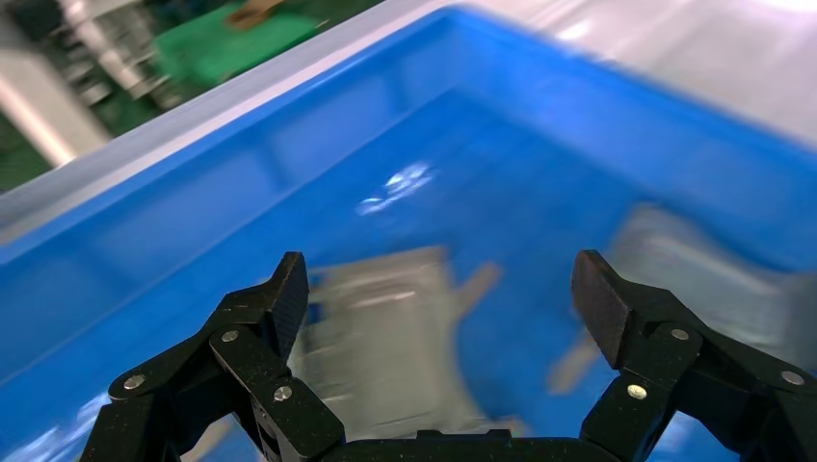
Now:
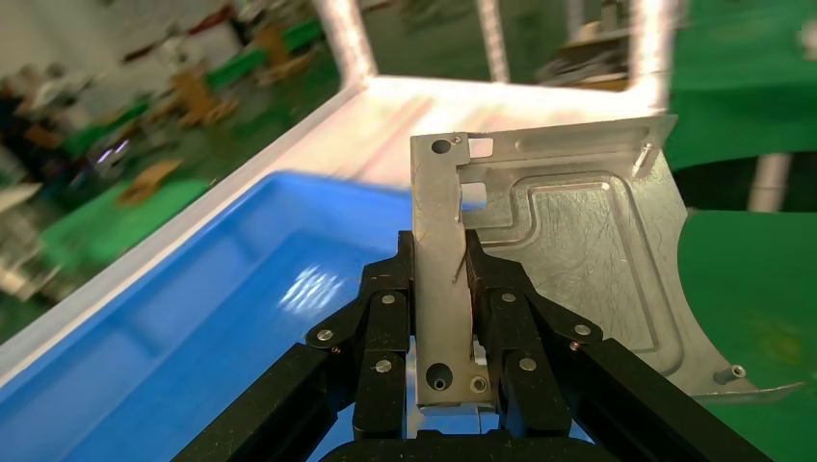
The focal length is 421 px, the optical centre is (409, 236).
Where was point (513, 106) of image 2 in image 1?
[751, 19]
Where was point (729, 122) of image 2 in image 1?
out of view
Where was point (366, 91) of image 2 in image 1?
out of view
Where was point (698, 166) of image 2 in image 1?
out of view
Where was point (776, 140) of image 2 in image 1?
out of view
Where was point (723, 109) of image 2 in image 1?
out of view
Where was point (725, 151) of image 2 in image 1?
out of view
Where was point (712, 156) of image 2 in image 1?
out of view
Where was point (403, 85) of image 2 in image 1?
out of view
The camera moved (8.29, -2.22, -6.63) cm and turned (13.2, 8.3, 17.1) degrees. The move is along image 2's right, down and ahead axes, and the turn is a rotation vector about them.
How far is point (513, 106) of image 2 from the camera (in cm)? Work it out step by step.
Same point in image 1: (751, 19)
Lens distortion: small
Corrected for the turn = (751, 19) rotated by (-13.2, -8.3, -17.1) degrees = (584, 77)
Disparity in x = 584 − 513 = 71 px
Pixels from centre = 584 − 409 = 175 px
Depth = (focal length × move right − pixels from centre × move ahead) / disparity = (421 × 8.29 − 175 × (-6.63)) / 71 = (3490.09 − (-1160.25)) / 71 = 4650.34 / 71 = 65.5 cm
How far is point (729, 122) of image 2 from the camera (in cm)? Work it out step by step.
Same point in image 1: out of view, so can't triangulate
Depth ≈ 122.9 cm
